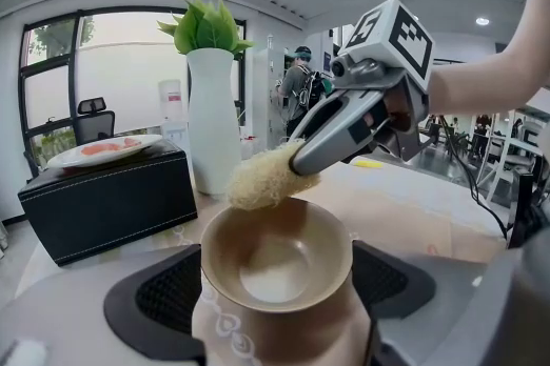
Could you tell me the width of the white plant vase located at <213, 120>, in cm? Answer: ~7.8 cm.
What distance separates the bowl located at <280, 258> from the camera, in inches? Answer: ~5.7 in.
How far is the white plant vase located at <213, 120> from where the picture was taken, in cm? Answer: ~22.9 cm.
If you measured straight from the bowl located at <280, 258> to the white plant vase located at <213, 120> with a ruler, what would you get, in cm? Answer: ~21.0 cm.
